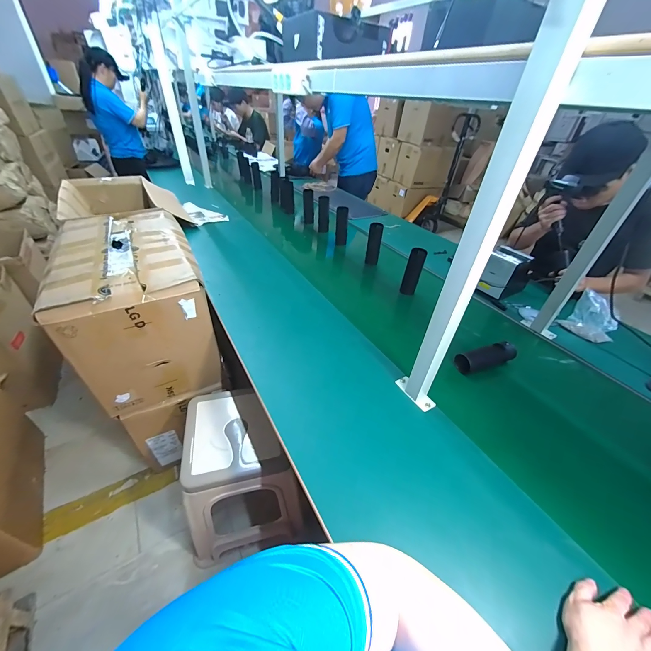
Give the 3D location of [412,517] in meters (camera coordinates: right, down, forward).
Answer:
(0.161, 0.356, 0.531)

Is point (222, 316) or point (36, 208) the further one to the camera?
point (36, 208)

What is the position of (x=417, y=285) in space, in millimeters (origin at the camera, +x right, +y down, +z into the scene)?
(343, -150, 1070)

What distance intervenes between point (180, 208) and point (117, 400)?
112.8cm

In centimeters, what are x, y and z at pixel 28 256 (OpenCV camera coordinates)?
(-170.9, -40.0, 164.8)

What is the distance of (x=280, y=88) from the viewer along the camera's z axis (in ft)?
2.676

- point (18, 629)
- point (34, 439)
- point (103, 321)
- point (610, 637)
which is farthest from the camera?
point (34, 439)

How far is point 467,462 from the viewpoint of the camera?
53.2cm

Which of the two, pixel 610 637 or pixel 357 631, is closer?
pixel 357 631

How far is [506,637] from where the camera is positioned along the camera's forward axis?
1.291 ft

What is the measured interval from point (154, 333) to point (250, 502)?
76.5cm

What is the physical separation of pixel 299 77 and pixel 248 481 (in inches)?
42.74

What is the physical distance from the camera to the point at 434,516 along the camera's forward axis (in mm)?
503

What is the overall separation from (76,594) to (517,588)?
1.296 meters

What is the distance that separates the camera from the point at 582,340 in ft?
3.102

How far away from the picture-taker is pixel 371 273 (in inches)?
51.22

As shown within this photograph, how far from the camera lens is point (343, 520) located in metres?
0.602

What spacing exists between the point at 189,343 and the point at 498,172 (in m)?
0.888

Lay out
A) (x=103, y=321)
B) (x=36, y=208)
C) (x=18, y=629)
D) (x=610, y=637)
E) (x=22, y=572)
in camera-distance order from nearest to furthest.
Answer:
1. (x=610, y=637)
2. (x=103, y=321)
3. (x=18, y=629)
4. (x=22, y=572)
5. (x=36, y=208)

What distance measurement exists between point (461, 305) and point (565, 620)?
1.517ft

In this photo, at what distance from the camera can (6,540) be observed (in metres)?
0.915

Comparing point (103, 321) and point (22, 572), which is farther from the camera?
point (22, 572)

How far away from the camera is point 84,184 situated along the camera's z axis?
159.6 centimetres
